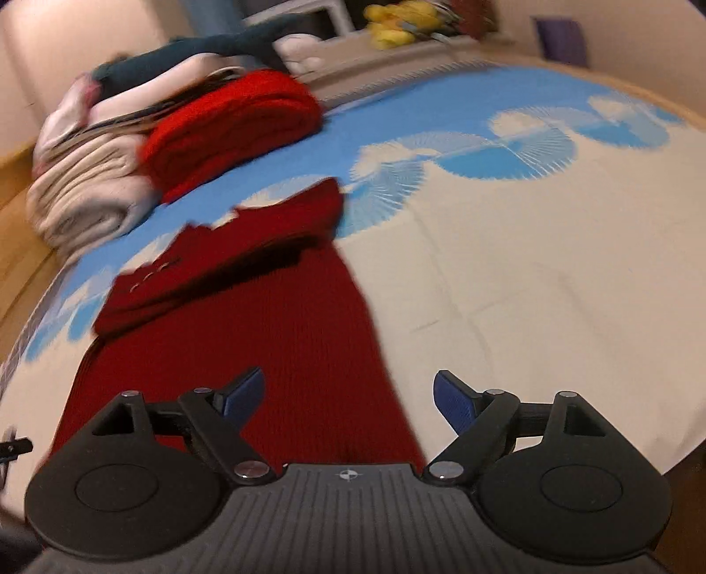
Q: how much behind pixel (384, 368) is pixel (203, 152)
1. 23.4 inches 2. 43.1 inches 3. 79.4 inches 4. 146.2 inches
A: 1.
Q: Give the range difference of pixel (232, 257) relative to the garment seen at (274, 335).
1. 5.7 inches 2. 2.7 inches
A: 2.
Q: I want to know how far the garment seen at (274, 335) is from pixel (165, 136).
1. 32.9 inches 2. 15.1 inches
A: 1.
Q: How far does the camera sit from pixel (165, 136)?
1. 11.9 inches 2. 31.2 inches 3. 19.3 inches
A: 2.
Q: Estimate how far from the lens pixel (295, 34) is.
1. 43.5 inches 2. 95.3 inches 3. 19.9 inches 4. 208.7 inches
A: 1.
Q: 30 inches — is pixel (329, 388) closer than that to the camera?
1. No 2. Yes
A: 2.
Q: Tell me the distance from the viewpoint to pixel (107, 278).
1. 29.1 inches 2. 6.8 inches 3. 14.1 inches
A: 1.
